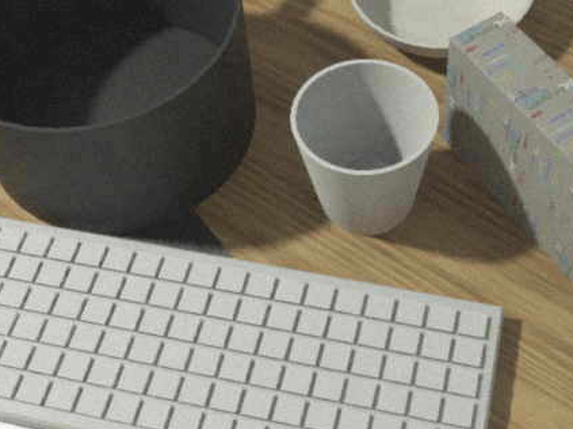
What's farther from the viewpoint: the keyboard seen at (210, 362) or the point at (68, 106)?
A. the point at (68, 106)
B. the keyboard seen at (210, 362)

A

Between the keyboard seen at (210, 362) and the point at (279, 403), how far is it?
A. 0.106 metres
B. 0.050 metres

B

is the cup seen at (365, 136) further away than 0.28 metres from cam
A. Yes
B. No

A

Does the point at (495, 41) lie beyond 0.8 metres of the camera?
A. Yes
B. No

B

